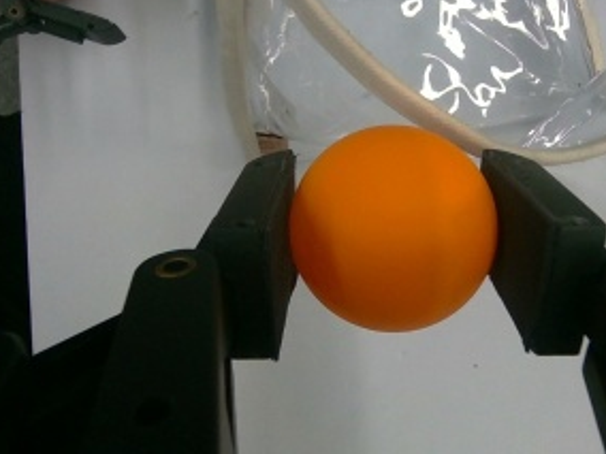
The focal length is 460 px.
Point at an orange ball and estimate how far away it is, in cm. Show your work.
Pixel: (391, 209)
Edges: (291, 229), (496, 229)
Span in pixels = 496 − 291 = 205 px
Physical span ≈ 4.2 cm
Distance from the camera = focal length × physical span ÷ span in pixels = 460 × 4.2 ÷ 205 = 9.4 cm
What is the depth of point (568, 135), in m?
0.304
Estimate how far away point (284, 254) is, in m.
0.091
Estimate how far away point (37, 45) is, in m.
0.329
